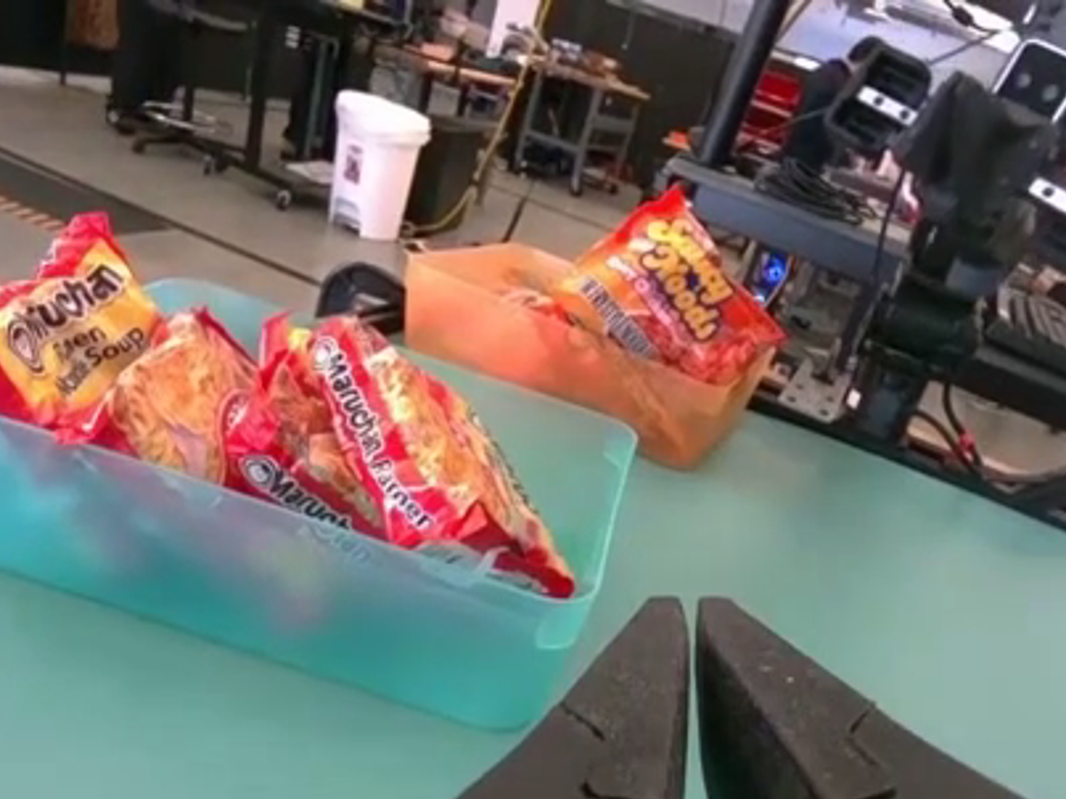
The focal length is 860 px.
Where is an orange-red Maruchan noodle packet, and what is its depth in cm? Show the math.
Location: (649, 292)
Edges: (612, 237), (735, 382)
Size in pixels = sqrt((735 - 612)^2 + (382 - 237)^2) = 190 px
Actual size: about 13.0 cm
Depth = focal length * actual size / size in pixels = 860 * 13.0 / 190 = 58.8 cm
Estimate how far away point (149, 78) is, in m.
4.59
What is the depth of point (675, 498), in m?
0.54
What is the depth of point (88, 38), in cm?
472.1
